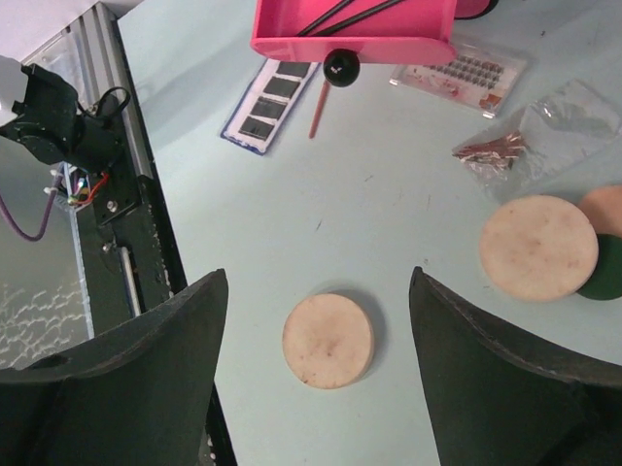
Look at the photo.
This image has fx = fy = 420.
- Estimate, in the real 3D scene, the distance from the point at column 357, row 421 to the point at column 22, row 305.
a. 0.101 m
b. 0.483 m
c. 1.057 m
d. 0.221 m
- b. 0.483 m
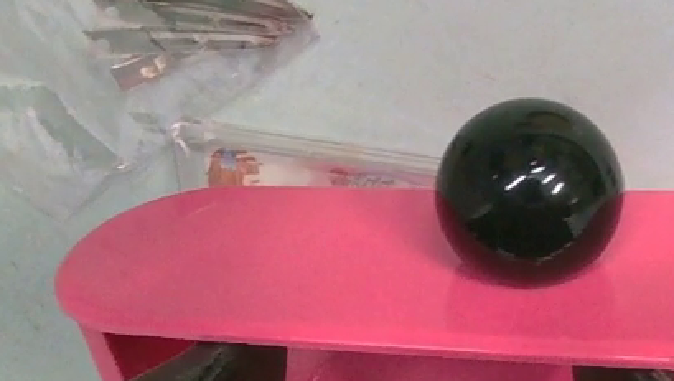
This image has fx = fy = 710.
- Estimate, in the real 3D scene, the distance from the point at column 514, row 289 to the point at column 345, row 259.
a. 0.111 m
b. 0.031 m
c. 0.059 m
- b. 0.031 m
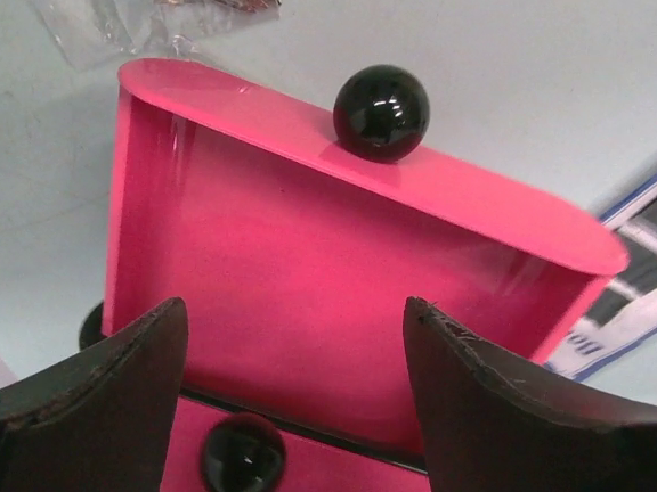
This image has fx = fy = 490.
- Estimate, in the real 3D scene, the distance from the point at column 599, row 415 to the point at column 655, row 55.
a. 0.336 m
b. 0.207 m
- b. 0.207 m
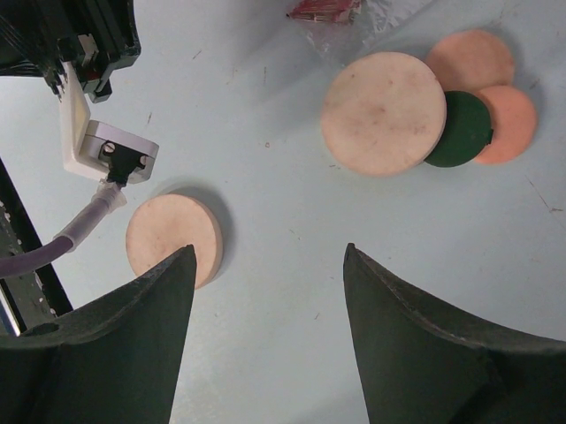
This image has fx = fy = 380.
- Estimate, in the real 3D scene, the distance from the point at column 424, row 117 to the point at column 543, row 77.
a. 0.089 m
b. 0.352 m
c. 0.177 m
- a. 0.089 m
